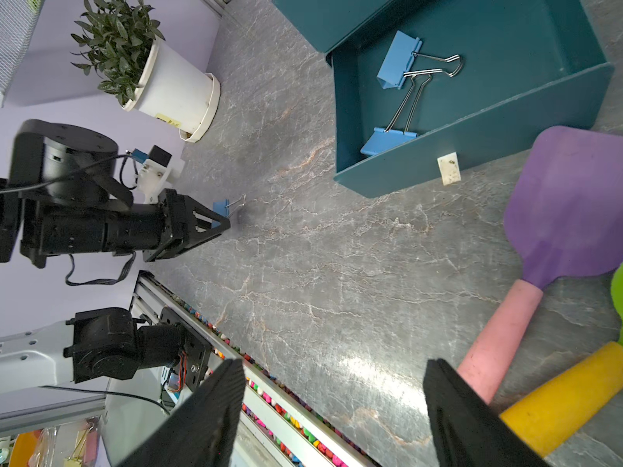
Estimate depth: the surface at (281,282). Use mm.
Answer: Approximately 348 mm.
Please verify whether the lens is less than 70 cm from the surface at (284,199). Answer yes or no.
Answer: Yes.
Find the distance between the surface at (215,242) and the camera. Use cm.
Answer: Approximately 47.7 cm.
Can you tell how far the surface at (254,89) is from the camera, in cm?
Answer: Approximately 49.6 cm.
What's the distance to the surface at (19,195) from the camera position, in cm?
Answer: Approximately 24.5 cm.
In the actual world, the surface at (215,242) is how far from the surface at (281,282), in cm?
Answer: Approximately 18.8 cm.
